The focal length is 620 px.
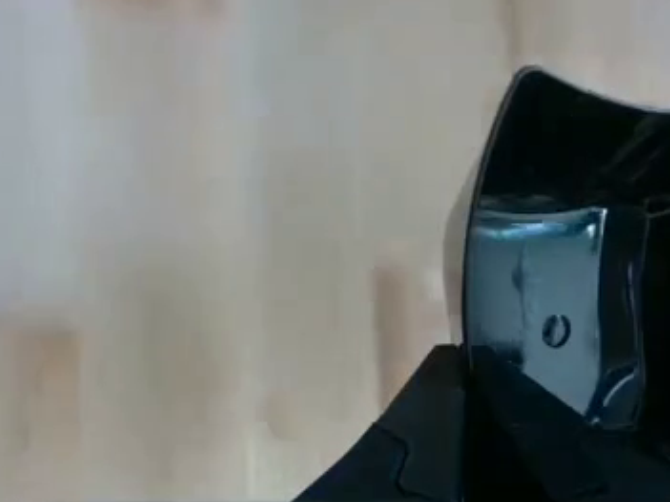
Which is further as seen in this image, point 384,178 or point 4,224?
point 384,178

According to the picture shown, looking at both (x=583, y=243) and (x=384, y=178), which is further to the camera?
(x=384, y=178)

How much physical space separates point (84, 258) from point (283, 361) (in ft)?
0.208

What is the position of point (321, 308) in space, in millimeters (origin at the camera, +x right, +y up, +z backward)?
(-4, -18, -197)

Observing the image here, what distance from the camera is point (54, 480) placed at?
6.97 inches

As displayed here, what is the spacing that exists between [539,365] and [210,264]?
103mm

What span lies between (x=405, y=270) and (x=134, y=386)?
8.9cm

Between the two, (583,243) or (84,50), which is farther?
(84,50)

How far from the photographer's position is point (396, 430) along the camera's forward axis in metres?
0.072

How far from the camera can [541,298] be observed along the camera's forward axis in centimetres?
13.4

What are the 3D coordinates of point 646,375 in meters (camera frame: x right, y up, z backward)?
(0.073, -0.029, -0.137)

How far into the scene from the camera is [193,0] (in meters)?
0.197

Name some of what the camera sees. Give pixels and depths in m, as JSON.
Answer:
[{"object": "square mini plate", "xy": [648, 296], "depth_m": 0.138}]

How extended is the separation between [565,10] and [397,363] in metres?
0.147

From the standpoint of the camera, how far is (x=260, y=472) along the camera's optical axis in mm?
189

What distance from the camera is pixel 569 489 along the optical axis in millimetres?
57

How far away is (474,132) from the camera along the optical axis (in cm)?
21.5

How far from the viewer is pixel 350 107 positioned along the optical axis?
0.205 metres
